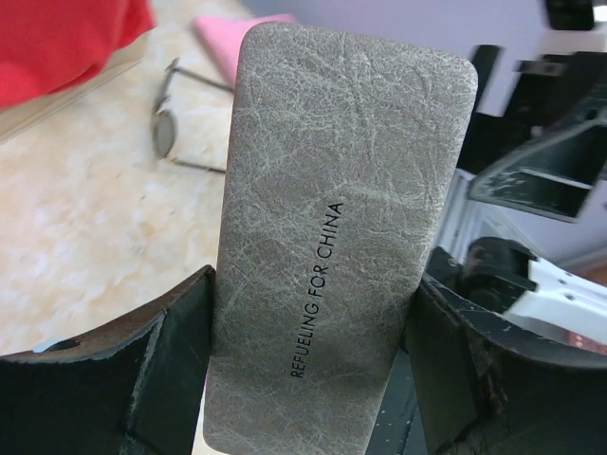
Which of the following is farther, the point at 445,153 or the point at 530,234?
the point at 530,234

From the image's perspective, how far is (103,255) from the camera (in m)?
0.36

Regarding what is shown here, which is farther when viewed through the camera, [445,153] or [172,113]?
[172,113]

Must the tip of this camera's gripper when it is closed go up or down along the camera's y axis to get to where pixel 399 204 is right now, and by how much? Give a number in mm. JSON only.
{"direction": "up", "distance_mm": 26}

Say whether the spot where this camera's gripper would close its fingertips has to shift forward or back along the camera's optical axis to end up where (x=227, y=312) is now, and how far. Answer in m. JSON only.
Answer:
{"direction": "back", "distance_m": 0.029}

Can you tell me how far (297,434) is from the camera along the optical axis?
0.13 meters

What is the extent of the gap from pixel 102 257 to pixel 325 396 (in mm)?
310

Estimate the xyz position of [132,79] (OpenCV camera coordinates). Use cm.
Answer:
(-22.1, -18.7, 46.1)

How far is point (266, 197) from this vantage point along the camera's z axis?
0.352ft

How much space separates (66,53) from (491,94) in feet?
1.96

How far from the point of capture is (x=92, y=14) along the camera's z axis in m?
0.29

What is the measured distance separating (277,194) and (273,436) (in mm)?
88

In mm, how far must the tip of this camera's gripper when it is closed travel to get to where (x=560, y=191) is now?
183

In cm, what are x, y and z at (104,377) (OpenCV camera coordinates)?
(-3.7, 2.7, 6.6)

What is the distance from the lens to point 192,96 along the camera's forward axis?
0.50 m

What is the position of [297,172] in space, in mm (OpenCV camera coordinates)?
(-3, -16, 105)

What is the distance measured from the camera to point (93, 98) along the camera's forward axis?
423 mm

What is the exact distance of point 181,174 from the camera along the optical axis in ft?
1.44

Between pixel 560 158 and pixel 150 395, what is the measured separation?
0.806 ft

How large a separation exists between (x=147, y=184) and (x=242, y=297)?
1.119 ft

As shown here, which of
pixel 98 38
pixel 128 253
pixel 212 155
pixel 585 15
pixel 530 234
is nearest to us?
pixel 585 15

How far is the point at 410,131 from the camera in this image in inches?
3.94

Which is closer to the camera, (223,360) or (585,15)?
(223,360)

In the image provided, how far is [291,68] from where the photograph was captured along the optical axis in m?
0.10

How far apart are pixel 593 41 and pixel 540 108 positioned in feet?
0.16

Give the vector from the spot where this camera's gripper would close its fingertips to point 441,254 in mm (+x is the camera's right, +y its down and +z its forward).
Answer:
(207, 22, 427)

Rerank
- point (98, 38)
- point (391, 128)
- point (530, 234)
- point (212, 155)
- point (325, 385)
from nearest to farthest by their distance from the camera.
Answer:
point (391, 128) → point (325, 385) → point (98, 38) → point (212, 155) → point (530, 234)
